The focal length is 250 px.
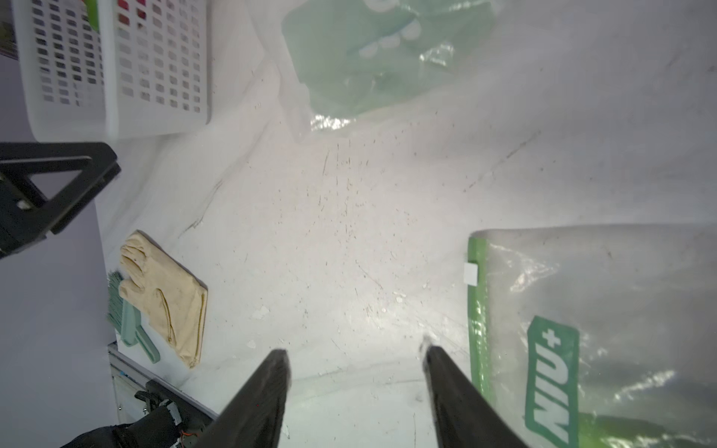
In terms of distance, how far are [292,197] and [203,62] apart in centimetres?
18.3

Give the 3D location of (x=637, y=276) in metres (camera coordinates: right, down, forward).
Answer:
(0.158, 0.030, 0.139)

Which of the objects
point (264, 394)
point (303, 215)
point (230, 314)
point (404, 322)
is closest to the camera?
point (264, 394)

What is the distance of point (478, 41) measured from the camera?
0.164 metres

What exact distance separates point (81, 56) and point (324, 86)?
1.116 feet

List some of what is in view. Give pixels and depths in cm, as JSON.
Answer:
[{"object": "green brush", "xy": [128, 322], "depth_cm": 49.7}]

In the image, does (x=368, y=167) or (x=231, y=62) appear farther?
(x=231, y=62)

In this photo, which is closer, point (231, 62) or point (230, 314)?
point (231, 62)

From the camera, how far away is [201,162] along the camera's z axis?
327mm

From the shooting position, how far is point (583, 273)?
0.495 ft

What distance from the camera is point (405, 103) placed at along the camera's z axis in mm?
191

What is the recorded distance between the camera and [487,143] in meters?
0.168

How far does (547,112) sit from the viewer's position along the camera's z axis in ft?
0.495

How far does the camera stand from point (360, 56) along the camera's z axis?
204 millimetres

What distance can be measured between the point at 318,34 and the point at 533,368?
27.8cm

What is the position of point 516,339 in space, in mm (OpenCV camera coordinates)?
(110, 76, 170)

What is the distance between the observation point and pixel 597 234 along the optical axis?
14.6cm

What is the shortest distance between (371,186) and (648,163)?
162 millimetres
